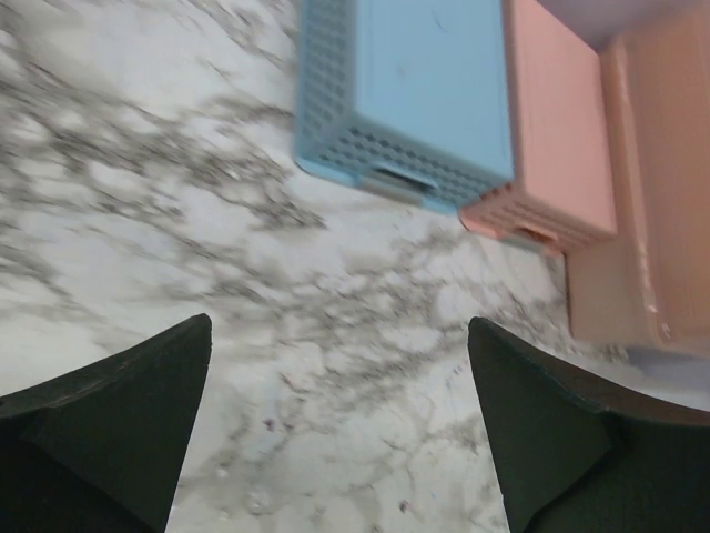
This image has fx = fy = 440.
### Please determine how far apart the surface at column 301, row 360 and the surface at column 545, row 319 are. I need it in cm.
35.4cm

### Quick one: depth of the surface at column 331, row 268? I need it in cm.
38.5cm

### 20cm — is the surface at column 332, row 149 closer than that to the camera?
No

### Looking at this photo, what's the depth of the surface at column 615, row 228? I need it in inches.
21.0in

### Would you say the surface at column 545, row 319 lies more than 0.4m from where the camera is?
Yes

